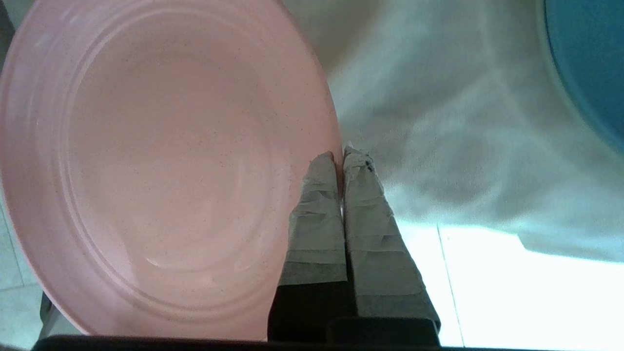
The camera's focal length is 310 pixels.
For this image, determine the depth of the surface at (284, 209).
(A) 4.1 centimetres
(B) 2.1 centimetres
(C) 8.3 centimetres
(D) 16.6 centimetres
D
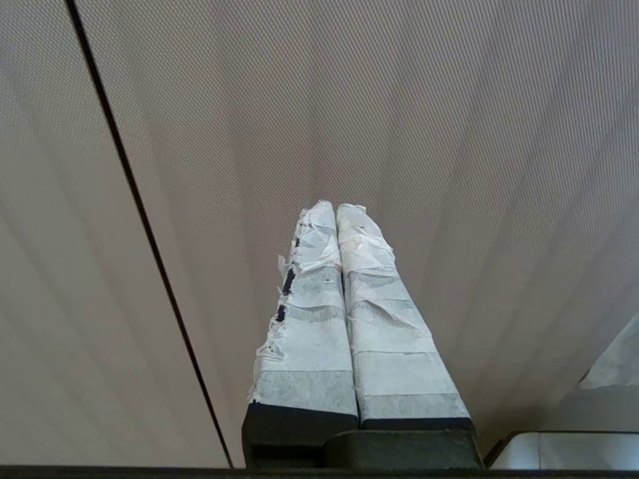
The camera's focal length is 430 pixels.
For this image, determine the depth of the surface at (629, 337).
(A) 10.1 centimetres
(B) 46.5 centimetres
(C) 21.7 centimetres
B
